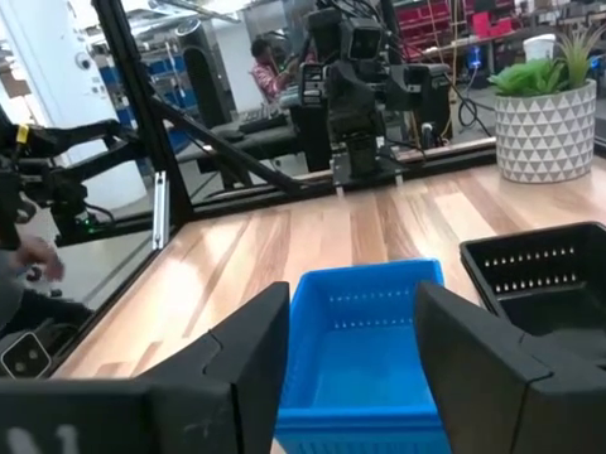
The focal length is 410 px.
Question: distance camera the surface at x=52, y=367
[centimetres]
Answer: 42.2 centimetres.

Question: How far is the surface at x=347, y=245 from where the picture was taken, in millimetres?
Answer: 534 millimetres.

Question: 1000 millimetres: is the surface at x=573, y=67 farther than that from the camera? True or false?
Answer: False.

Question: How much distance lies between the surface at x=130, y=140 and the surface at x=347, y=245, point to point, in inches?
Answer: 18.4 inches.

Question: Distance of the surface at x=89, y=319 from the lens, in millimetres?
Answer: 495 millimetres.

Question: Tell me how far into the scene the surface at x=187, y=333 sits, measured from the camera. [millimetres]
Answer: 429 millimetres.

